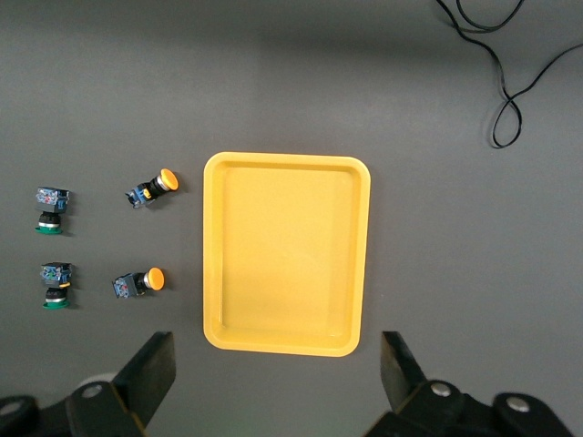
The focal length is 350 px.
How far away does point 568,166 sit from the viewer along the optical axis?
21.85 inches

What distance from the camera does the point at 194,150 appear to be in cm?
59.1

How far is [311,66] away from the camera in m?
0.562

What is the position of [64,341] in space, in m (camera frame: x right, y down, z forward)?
(-0.428, 0.228, 0.651)

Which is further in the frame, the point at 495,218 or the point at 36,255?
the point at 36,255

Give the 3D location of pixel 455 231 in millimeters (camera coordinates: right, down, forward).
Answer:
(267, 19, 579)

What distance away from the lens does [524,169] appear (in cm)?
56.0

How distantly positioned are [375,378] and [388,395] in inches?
21.19

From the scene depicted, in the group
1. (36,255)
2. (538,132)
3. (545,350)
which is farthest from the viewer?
(36,255)

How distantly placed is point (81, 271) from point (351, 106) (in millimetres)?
554

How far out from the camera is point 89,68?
58.5 centimetres

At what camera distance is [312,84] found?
0.565m

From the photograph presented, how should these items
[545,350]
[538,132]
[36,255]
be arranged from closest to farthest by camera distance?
[538,132] < [545,350] < [36,255]

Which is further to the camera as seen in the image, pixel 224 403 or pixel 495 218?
pixel 224 403

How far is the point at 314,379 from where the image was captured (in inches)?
24.68

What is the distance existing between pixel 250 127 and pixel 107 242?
327mm

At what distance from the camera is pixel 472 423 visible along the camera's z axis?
0.097 metres

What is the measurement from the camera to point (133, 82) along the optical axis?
583 mm

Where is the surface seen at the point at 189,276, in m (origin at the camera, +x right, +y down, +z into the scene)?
(-0.185, 0.099, 0.620)

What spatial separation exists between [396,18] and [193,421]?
78.0 cm

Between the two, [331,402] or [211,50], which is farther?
[331,402]

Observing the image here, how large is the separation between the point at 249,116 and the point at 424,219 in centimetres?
33.6

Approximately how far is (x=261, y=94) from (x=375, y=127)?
19.2 cm
